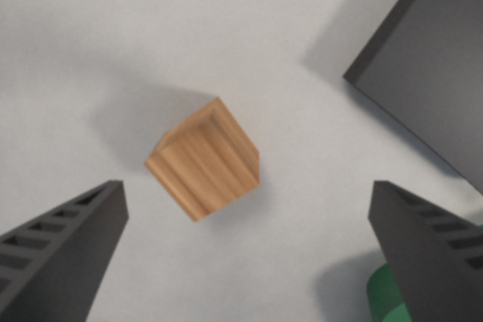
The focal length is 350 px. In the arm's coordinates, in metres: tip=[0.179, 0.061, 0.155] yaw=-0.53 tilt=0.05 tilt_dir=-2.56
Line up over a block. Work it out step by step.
Block: at (205, 161)
Where the gripper would land: (251, 119)
Gap right in the image ≈ -0.021 m
Gap up in the image ≈ -0.006 m
Image right, in the arm's axes = (cos(yaw), sin(yaw)) = (cos(-0.53), sin(-0.53)) = (0.863, -0.506)
Image up, in the arm's axes = (-sin(yaw), cos(yaw)) = (0.506, 0.863)
Move = gap right · image right + gap up · image up = -0.021 · (0.863, -0.506) + (-0.006) · (0.506, 0.863) = (-0.021, 0.005) m
New position = tip + move = (0.179, 0.061) + (-0.021, 0.005) = (0.158, 0.066) m
Distance to move = √((-0.021)² + 0.005²) = 0.022 m
Lined up before moving (within 0.02 m)? 0.022 ≥ 0.02, so no
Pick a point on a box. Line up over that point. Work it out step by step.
Box: at (459, 68)
Where the gripper would land: (251, 119)
Gap right in the image ≈ 0.106 m
Gap up in the image ≈ 0.038 m
Image right, in the arm's axes = (cos(yaw), sin(yaw)) = (cos(-0.53), sin(-0.53)) = (0.863, -0.506)
Image up, in the arm's axes = (-sin(yaw), cos(yaw)) = (0.506, 0.863)
Move = gap right · image right + gap up · image up = 0.106 · (0.863, -0.506) + 0.038 · (0.506, 0.863) = (0.111, -0.021) m
New position = tip + move = (0.179, 0.061) + (0.111, -0.021) = (0.290, 0.040) m
Distance to move = √(0.111² + (-0.021)²) = 0.113 m
Lined up before moving (within 0.02 m)? 0.113 ≥ 0.02, so no
